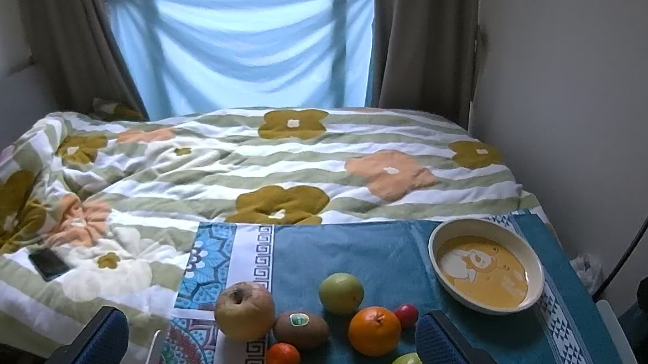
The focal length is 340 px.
Please report the distance between the lens and the apple at (x=243, y=309).
(a) 360 millimeters (b) 165 millimeters (c) 244 millimeters
=> a
Does the apple at (x=243, y=309) stretch wider than 160 millimeters?
(a) Yes (b) No
=> b
